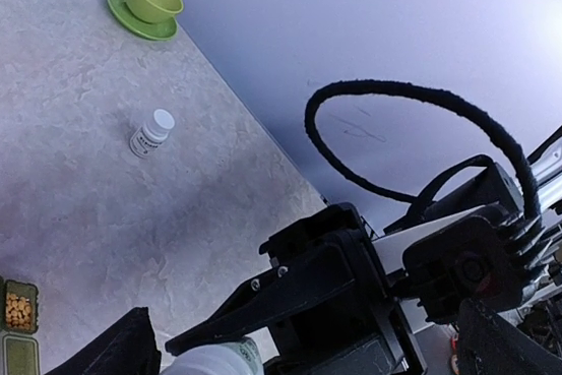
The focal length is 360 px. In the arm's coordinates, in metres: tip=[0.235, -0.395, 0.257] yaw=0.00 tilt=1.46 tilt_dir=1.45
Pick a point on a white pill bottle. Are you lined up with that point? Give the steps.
White pill bottle: at (223, 368)
Where the gripper would land, going straight down: (246, 352)
Gap right in the picture: about -0.012 m
Gap up in the picture: about -0.010 m
Picture right, in the arm's axes = (cos(yaw), sin(yaw)) = (cos(0.00), sin(0.00)) = (1.000, 0.000)
Picture up, in the arm's axes = (-sin(yaw), cos(yaw)) = (0.000, 1.000)
Move = gap right * picture right + gap up * picture up = -0.012 * (1.000, 0.000) + (-0.010) * (0.000, 1.000) = (-0.012, -0.010) m
New position = tip + move = (0.235, -0.395) + (-0.012, -0.010) = (0.223, -0.405) m
Length of the move = sqrt((-0.012)^2 + (-0.010)^2) = 0.016 m
Lined up (within 0.02 m)? 0.016 < 0.02, so yes
